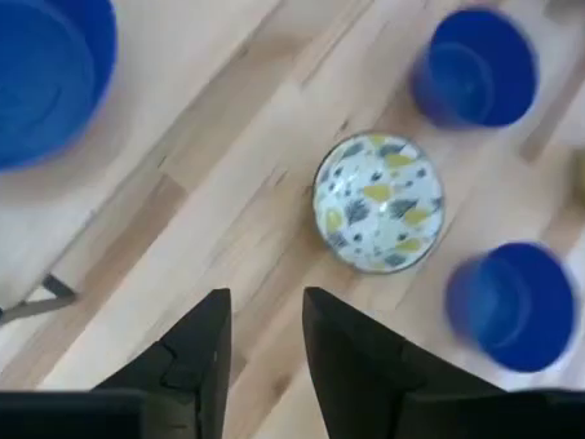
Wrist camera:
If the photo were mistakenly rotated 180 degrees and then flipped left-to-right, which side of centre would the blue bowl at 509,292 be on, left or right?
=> right
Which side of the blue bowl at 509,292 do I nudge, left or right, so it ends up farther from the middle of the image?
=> left
